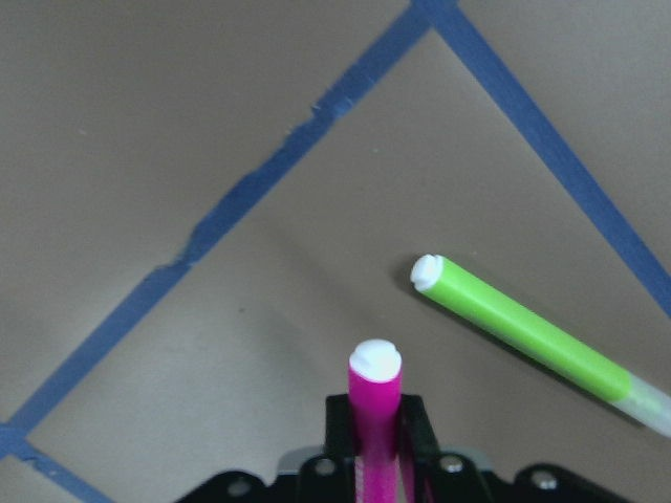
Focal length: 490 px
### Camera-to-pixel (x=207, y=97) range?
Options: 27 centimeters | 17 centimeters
17 centimeters

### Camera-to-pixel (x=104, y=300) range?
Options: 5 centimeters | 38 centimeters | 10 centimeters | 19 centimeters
19 centimeters

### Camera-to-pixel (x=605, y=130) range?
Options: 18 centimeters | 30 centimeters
18 centimeters

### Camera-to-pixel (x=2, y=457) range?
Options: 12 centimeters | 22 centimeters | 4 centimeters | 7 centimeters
22 centimeters

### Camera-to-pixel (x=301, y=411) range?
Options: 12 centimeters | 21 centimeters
21 centimeters

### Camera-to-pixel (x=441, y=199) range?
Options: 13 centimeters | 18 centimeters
18 centimeters

